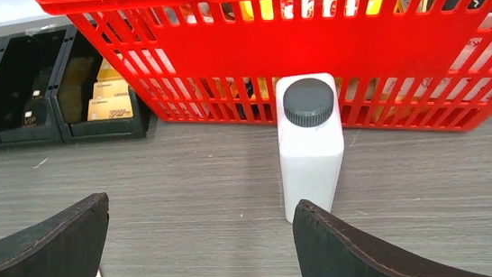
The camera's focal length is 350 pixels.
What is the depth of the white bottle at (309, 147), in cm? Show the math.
Actual size ≈ 4.4 cm
Opposite edges: (280, 150), (343, 144)
Size in the image = √((343 − 280)² + (150 − 144)²) = 63 px
Distance = focal length × actual size ÷ size in the image = 350 × 4.4 ÷ 63 = 24.4 cm
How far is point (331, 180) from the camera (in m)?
0.283
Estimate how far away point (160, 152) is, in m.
0.474
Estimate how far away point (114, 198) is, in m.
0.456
